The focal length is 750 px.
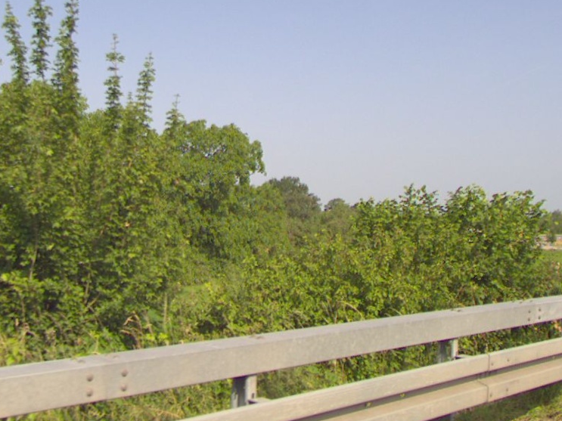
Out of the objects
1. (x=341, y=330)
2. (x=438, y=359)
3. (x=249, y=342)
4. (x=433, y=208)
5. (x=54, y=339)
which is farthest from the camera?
(x=433, y=208)

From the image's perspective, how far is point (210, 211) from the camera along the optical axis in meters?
64.1

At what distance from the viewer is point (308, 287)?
33.8 feet

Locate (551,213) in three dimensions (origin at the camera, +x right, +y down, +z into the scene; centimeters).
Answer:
(429, 6, 1283)

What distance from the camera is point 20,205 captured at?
6.52 metres

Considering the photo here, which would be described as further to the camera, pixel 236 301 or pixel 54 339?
pixel 236 301

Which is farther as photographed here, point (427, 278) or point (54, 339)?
point (427, 278)

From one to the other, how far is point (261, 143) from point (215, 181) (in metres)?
7.05

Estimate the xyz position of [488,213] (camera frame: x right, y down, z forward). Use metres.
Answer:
(3.51, 0.06, 13.59)

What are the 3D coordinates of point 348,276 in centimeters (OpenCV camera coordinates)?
(91, 88, 1074)

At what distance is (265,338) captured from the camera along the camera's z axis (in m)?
8.85

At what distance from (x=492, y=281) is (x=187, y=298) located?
17.6 feet

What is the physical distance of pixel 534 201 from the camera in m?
13.3

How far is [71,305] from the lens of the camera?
22.2 ft

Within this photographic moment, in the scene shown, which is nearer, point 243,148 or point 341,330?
point 341,330

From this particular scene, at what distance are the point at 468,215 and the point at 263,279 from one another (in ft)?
17.3

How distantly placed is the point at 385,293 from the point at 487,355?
2546 mm

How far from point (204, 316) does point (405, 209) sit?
5.07m

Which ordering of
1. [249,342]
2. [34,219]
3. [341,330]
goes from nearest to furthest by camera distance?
[34,219] < [249,342] < [341,330]

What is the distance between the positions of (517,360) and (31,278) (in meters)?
8.90

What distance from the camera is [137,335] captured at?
7.55 metres

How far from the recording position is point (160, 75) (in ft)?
24.3

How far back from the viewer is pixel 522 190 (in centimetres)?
1371
